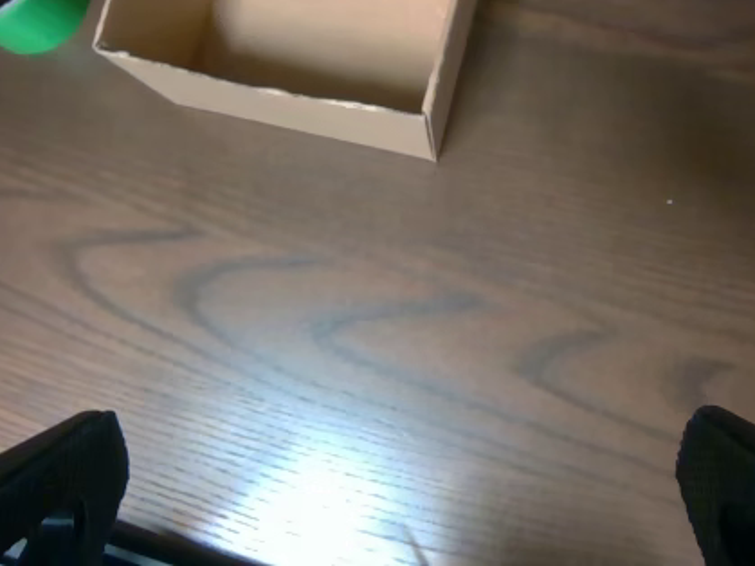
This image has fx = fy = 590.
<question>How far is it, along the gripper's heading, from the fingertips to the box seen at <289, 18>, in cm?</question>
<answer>I'd say 37.2 cm.</answer>
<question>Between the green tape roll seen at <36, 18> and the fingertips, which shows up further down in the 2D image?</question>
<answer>In the 2D image, the fingertips appear further down.</answer>
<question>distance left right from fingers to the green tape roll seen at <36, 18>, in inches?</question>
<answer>About 10.0 in left, I think.</answer>
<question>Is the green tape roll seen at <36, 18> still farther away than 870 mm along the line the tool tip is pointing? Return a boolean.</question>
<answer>false</answer>
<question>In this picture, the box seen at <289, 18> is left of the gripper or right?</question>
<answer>Left for the box seen at <289, 18>.</answer>
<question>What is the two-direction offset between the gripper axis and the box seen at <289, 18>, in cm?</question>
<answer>It's 8.1 cm left and 4.1 cm up in the gripper's frame.</answer>
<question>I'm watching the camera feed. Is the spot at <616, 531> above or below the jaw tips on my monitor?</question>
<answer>The spot at <616, 531> appears below the jaw tips in the picture.</answer>
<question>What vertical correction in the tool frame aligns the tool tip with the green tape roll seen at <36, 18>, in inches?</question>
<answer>You'd move 1.7 in up.</answer>
